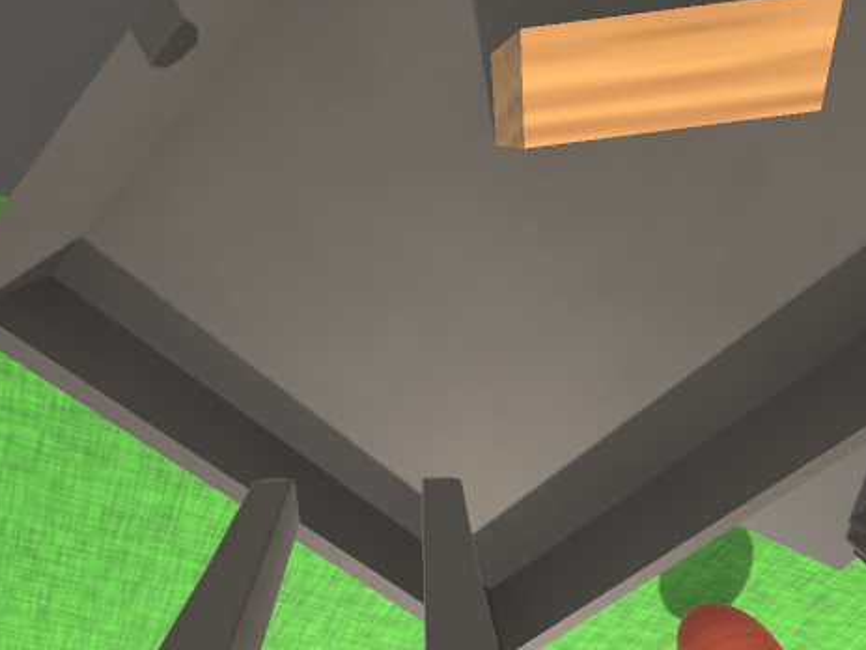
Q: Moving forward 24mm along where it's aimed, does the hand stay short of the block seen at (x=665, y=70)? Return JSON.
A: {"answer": true}
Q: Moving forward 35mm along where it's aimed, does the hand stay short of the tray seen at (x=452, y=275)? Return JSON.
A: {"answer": true}
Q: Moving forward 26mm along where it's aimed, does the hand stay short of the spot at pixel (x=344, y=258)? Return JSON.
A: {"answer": true}
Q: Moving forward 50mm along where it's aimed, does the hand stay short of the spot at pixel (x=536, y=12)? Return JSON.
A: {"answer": true}
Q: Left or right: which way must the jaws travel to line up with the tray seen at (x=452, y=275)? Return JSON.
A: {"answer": "right"}
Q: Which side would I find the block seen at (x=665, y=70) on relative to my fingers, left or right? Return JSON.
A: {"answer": "right"}
